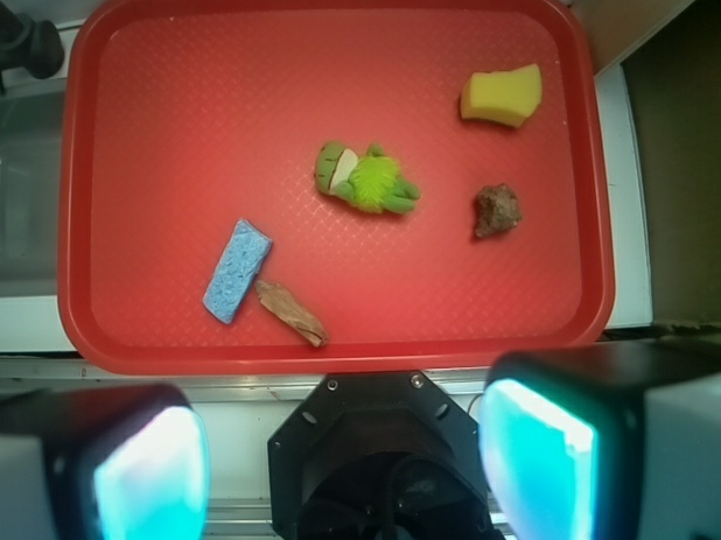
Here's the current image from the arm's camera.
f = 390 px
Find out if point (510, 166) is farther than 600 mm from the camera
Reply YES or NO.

NO

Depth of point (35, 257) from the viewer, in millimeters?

280 mm

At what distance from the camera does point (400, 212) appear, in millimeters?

278 mm

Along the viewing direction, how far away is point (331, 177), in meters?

0.267 m

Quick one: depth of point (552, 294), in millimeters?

298 mm

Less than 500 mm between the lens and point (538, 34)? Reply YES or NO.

YES

